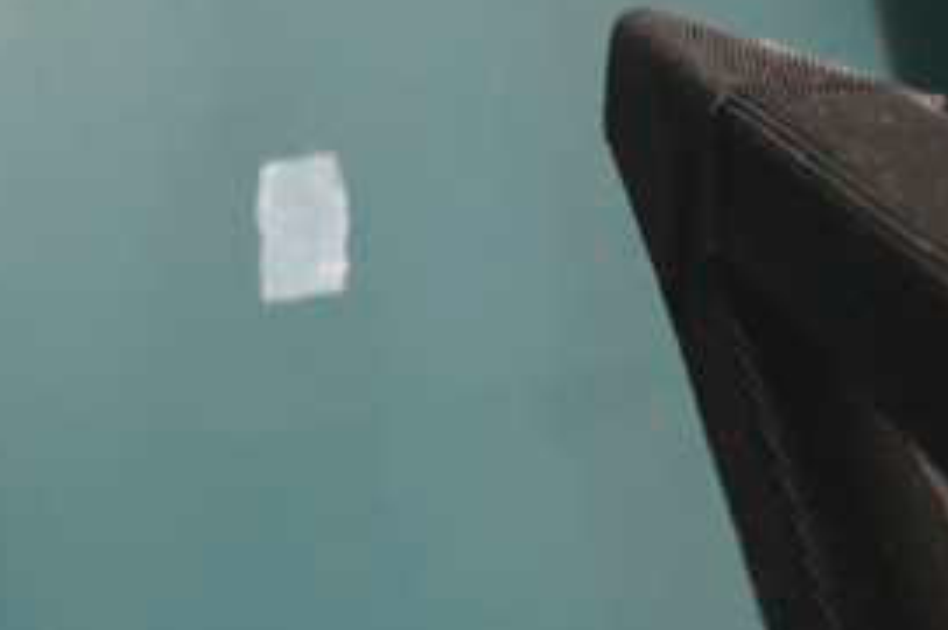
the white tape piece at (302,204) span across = 1 cm.
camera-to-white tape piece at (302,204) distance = 26 cm.
